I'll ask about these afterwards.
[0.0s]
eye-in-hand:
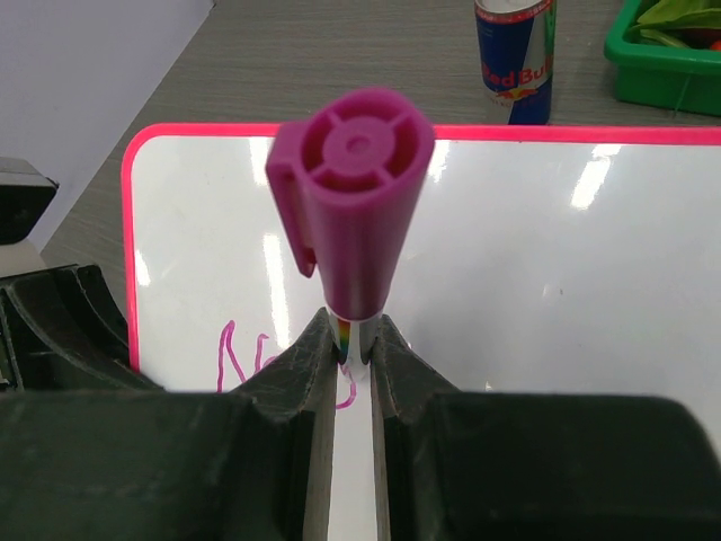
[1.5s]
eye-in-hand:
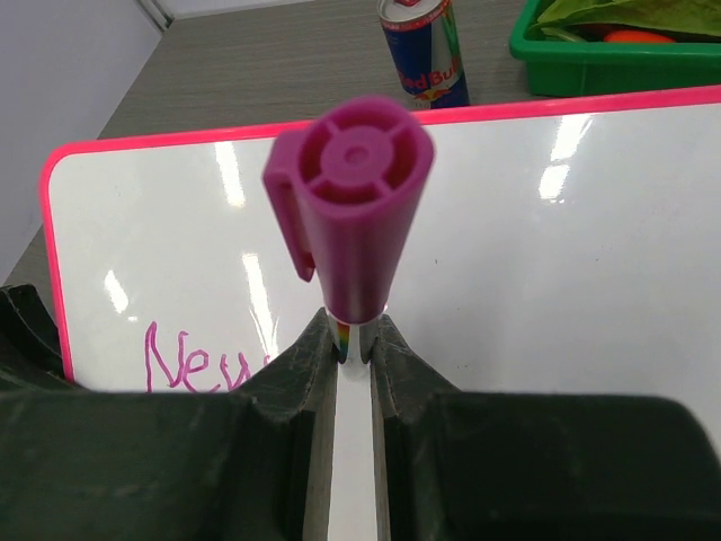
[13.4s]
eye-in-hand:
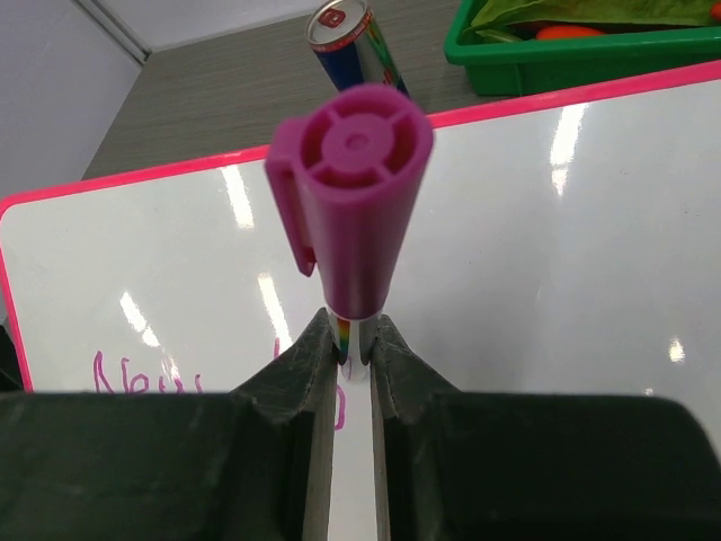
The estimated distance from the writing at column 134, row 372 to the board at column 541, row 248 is 21 cm.
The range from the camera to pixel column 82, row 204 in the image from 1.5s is 22 cm.
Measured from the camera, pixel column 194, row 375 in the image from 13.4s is 22 cm away.
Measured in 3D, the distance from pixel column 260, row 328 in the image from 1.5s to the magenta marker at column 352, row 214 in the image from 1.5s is 17 cm.
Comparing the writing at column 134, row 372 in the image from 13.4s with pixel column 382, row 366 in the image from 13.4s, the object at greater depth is the writing at column 134, row 372 in the image from 13.4s.
